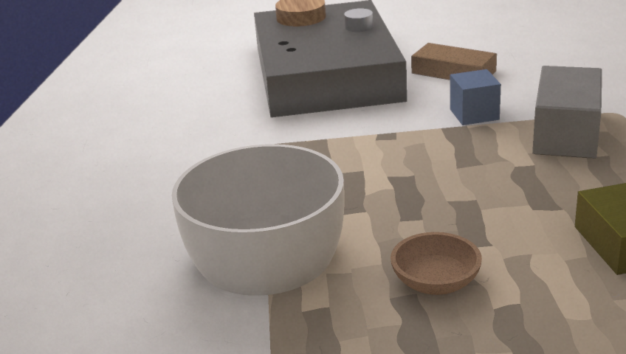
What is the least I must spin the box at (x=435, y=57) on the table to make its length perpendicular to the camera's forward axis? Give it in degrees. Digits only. 32
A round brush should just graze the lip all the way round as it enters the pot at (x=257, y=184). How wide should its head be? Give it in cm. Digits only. 10
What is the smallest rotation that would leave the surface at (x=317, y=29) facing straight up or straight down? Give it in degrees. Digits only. 0
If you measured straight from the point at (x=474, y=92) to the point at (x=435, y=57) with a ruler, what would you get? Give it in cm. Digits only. 10
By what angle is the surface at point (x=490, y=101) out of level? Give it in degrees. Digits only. 90
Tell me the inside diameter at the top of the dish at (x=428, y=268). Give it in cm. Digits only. 5
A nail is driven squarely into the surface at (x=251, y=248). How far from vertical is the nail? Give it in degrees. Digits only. 88
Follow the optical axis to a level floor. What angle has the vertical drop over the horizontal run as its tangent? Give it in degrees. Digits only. 30
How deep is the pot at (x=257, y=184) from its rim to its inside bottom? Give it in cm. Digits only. 5
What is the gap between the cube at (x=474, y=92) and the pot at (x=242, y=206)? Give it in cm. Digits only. 17
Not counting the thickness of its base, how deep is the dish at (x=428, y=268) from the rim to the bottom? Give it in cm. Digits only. 1
